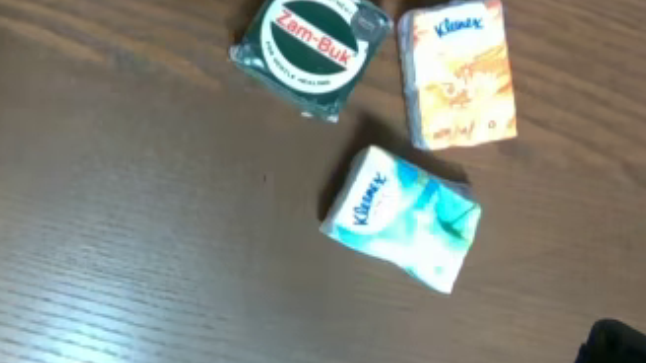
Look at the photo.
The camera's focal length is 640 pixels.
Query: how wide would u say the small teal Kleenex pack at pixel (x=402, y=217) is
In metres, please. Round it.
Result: 0.05 meters.
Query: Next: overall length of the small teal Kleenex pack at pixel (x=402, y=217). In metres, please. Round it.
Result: 0.07 meters.
